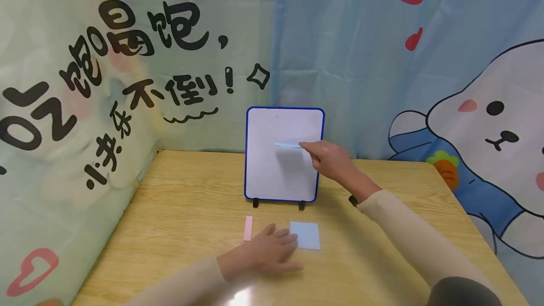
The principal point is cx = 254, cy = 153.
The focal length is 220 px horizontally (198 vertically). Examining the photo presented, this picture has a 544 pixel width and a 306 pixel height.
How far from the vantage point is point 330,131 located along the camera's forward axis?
2.320ft

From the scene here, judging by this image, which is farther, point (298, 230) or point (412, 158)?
point (412, 158)

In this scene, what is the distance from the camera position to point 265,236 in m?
0.525

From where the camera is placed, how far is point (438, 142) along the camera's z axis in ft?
2.361

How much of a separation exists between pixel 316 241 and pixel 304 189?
0.501ft

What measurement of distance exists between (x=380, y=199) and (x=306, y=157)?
0.787 ft

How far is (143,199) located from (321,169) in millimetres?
546

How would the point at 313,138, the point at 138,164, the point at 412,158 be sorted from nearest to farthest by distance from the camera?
1. the point at 313,138
2. the point at 138,164
3. the point at 412,158

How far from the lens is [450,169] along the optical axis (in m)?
0.723

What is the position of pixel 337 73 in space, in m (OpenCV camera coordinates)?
(0.207, -0.222, 0.540)

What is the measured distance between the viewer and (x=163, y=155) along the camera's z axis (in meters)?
0.818

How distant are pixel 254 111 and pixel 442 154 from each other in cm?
67.8

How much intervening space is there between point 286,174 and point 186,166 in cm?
37.6

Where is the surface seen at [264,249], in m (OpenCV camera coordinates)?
(0.022, 0.233, 0.477)

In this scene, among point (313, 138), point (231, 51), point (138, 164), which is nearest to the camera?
point (231, 51)

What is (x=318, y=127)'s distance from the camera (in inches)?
23.31

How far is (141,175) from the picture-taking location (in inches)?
28.63

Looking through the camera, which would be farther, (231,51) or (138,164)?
(138,164)

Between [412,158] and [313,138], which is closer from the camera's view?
[313,138]

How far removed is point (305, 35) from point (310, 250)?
586 mm

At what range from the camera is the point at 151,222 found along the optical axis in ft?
2.042

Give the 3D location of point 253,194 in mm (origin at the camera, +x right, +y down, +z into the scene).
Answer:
(0, 133, 638)

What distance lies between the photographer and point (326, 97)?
61.1cm
